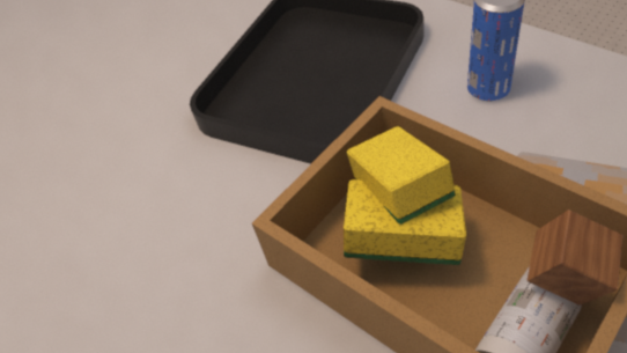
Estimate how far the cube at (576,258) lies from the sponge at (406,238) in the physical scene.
approx. 14.0 centimetres
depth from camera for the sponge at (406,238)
approx. 48.4 centimetres
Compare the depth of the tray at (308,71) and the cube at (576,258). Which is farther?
the tray
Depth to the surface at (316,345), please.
approx. 50.8 centimetres
